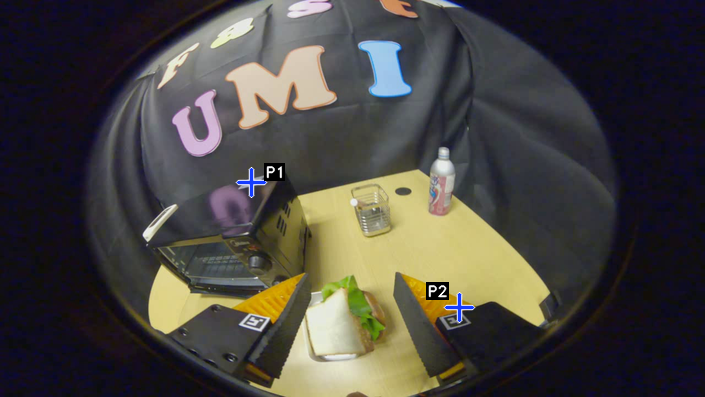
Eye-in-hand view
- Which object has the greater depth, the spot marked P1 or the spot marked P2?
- The spot marked P1.
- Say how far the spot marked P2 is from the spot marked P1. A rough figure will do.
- Roughly 40 centimeters.
